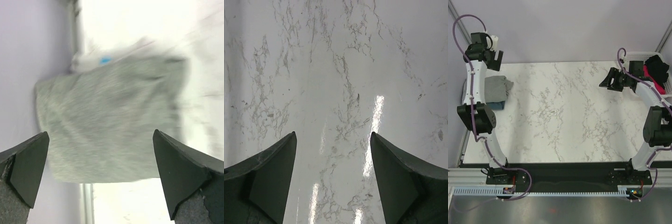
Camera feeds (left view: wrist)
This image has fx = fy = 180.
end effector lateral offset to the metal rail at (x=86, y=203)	left by 39 millimetres
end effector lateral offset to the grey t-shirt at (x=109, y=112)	right by 15 millimetres
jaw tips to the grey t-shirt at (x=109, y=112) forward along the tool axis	146 millimetres
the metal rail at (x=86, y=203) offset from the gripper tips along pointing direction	38 millimetres
